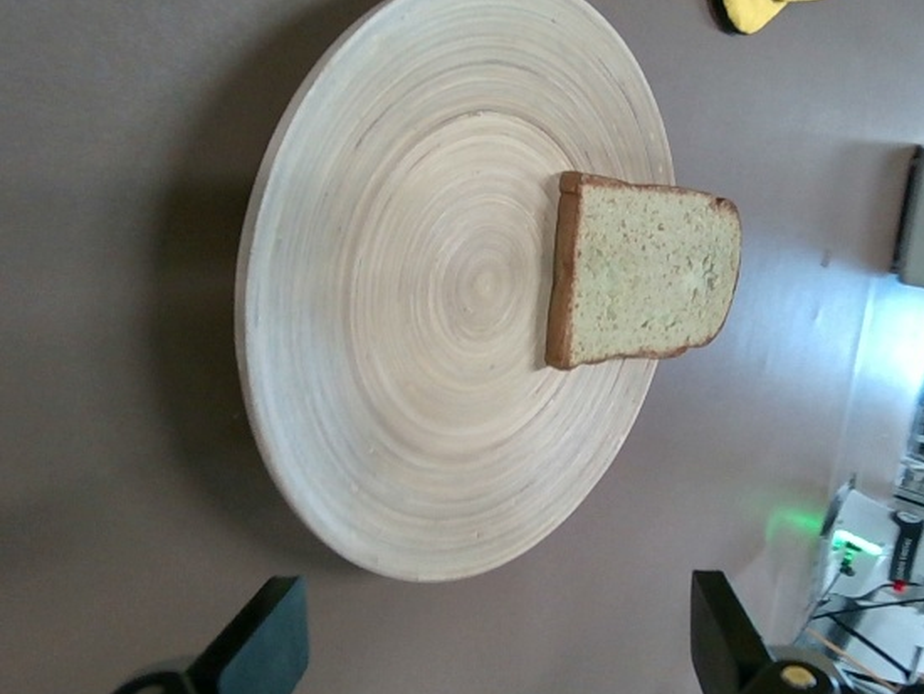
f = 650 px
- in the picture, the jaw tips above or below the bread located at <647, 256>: below
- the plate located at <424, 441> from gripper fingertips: 17.6 cm
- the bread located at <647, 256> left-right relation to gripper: right
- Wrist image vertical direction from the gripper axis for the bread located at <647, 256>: up
